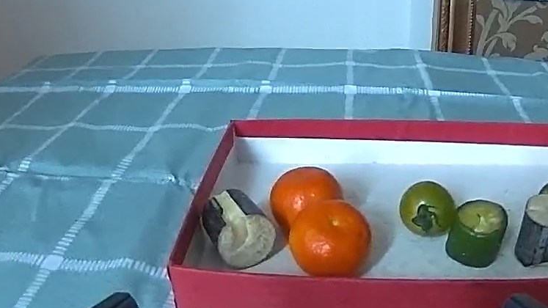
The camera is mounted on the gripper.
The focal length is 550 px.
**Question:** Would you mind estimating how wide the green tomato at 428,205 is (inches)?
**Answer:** 1.3

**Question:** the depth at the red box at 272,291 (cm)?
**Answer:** 25.3

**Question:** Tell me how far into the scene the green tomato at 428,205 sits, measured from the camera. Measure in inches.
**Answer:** 12.5

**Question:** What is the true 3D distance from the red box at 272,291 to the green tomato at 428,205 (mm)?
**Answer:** 112

